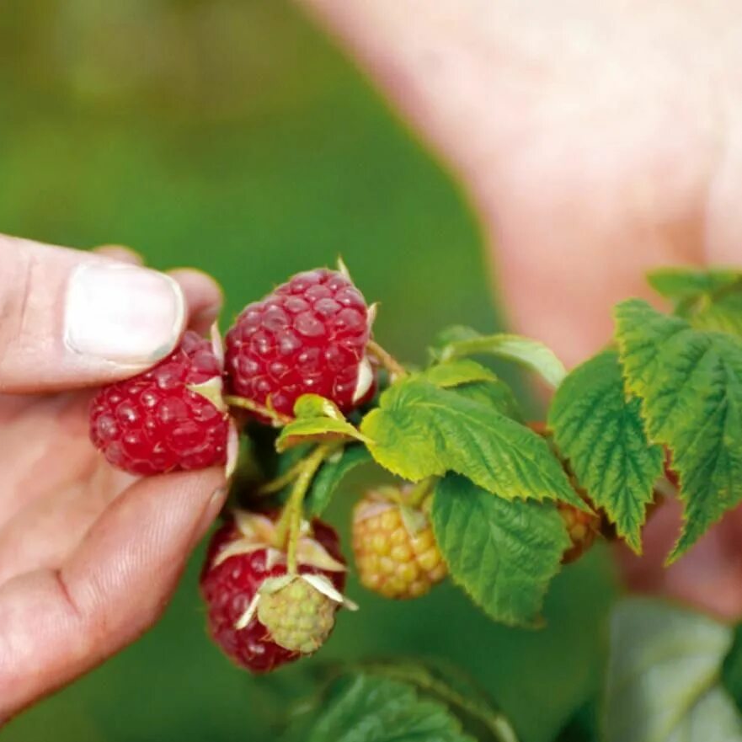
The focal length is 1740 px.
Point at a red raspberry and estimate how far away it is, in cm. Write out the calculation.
Position in the image: (249, 576)
Endpoints: (226, 654), (316, 520)
Apparent size = √((316 - 226)² + (654 - 520)²) = 161 px
True size ≈ 2.6 cm
Depth = focal length · true size / apparent size = 1740 · 2.6 / 161 = 28.1 cm
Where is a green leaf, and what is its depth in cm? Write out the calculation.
Position in the image: (461, 442)
Endpoints: (371, 413), (583, 501)
Apparent size = √((583 - 371)² + (501 - 413)²) = 230 px
True size ≈ 3.3 cm
Depth = focal length · true size / apparent size = 1740 · 3.3 / 230 = 25.0 cm
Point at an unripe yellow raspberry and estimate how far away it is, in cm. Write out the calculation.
Position in the image: (395, 546)
Endpoints: (370, 492), (419, 595)
Apparent size = √((419 - 370)² + (595 - 492)²) = 114 px
True size ≈ 1.8 cm
Depth = focal length · true size / apparent size = 1740 · 1.8 / 114 = 27.5 cm
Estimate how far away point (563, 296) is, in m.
0.386
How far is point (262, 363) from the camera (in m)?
0.263
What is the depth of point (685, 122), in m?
0.371
